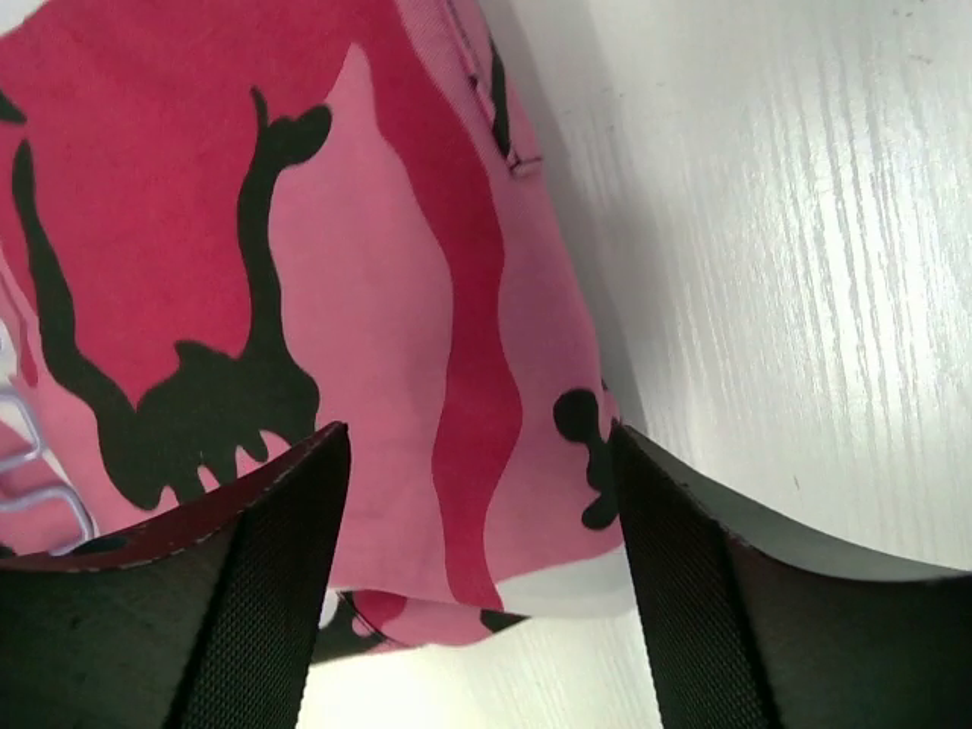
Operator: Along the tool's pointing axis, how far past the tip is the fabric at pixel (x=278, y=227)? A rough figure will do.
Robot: About 0.07 m.
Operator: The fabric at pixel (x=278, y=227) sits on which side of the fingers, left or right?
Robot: Left.
